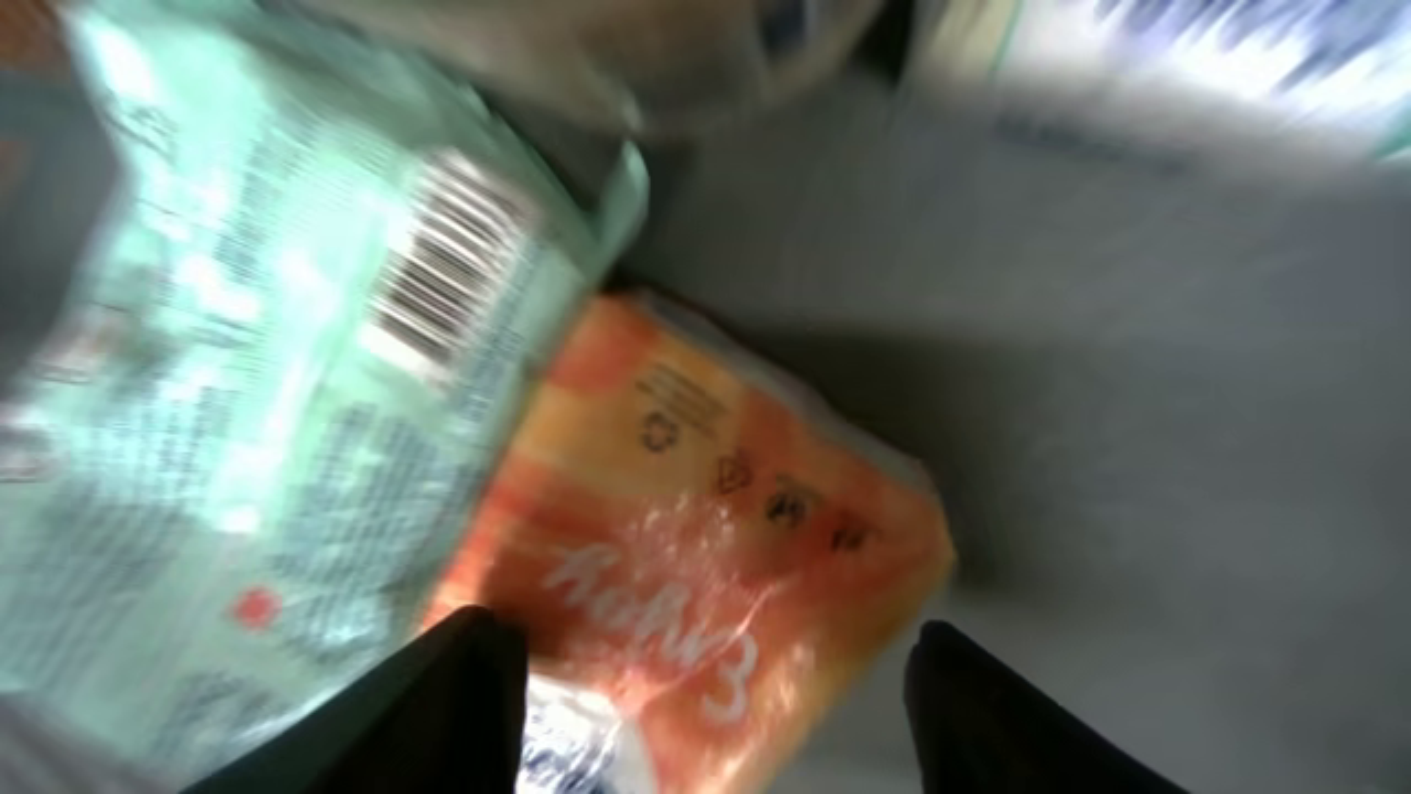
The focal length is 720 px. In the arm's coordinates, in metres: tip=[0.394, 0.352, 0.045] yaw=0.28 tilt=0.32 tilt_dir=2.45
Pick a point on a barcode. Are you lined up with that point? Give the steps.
Barcode: pixel (444, 285)
Where the gripper would land: (701, 652)
Gap right in the image ≈ -0.035 m
Gap up in the image ≈ 0.048 m
Image right, in the arm's axes = (cos(yaw), sin(yaw)) = (cos(0.28), sin(0.28)) = (0.961, 0.276)
Image up, in the arm's axes = (-sin(yaw), cos(yaw)) = (-0.276, 0.961)
Move = gap right * image right + gap up * image up = -0.035 * (0.961, 0.276) + 0.048 * (-0.276, 0.961) = (-0.047, 0.036) m
Goal = tip + move = (0.394, 0.352) + (-0.047, 0.036) = (0.347, 0.388) m
Length of the move = sqrt((-0.047)^2 + 0.036^2) = 0.059 m
Lined up (within 0.02 m)? 0.059 >= 0.02, so no
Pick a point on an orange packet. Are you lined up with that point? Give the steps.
Orange packet: pixel (708, 550)
Where the gripper would land: (701, 652)
Gap right in the image ≈ 0.001 m
Gap up in the image ≈ 0.014 m
Image right, in the arm's axes = (cos(yaw), sin(yaw)) = (cos(0.28), sin(0.28)) = (0.961, 0.276)
Image up, in the arm's axes = (-sin(yaw), cos(yaw)) = (-0.276, 0.961)
Move = gap right * image right + gap up * image up = 0.001 * (0.961, 0.276) + 0.014 * (-0.276, 0.961) = (-0.003, 0.014) m
Goal = tip + move = (0.394, 0.352) + (-0.003, 0.014) = (0.391, 0.366) m
Length of the move = sqrt((-0.003)^2 + 0.014^2) = 0.014 m
Lined up (within 0.02 m)? 0.014 < 0.02, so yes
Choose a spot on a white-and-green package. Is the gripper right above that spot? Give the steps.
White-and-green package: pixel (349, 263)
Where the gripper would land: (701, 652)
Gap right in the image ≈ -0.048 m
Gap up in the image ≈ 0.050 m
Image right, in the arm's axes = (cos(yaw), sin(yaw)) = (cos(0.28), sin(0.28)) = (0.961, 0.276)
Image up, in the arm's axes = (-sin(yaw), cos(yaw)) = (-0.276, 0.961)
Move = gap right * image right + gap up * image up = -0.048 * (0.961, 0.276) + 0.050 * (-0.276, 0.961) = (-0.060, 0.035) m
Goal = tip + move = (0.394, 0.352) + (-0.060, 0.035) = (0.334, 0.387) m
Length of the move = sqrt((-0.060)^2 + 0.035^2) = 0.069 m
Lined up (within 0.02 m)? 0.069 >= 0.02, so no
